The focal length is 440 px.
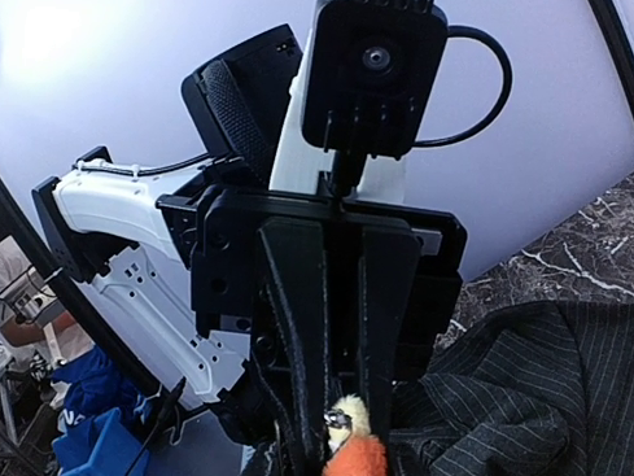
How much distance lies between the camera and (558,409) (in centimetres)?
33.2

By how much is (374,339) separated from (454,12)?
2.013 ft

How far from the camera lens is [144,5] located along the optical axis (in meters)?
0.550

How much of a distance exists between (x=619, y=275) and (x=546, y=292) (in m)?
0.102

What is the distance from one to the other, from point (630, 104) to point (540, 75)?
202 millimetres

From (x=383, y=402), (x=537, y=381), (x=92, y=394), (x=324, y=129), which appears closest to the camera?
(x=383, y=402)

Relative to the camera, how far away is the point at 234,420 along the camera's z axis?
1.553 ft

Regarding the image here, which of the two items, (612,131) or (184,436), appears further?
(184,436)

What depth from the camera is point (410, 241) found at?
0.464 feet

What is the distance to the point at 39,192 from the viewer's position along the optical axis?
381 millimetres

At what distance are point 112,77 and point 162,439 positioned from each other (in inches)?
25.08

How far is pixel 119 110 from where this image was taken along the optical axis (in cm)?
59.9

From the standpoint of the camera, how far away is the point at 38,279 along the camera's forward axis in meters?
0.842

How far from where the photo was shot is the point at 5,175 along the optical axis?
0.616 meters

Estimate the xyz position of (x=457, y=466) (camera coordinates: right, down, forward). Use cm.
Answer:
(9.8, 16.3, 27.7)

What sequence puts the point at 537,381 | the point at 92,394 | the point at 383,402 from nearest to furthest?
the point at 383,402
the point at 537,381
the point at 92,394

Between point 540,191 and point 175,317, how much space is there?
574 mm

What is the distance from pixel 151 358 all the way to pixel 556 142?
78.7 centimetres

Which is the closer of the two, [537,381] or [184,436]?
[537,381]

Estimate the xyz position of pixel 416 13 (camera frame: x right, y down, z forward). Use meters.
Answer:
(0.025, -0.058, 0.102)

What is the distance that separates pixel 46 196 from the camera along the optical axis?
0.384 m

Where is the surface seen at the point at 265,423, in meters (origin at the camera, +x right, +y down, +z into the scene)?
(-0.060, 0.210, 0.472)

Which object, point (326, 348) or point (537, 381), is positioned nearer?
point (326, 348)
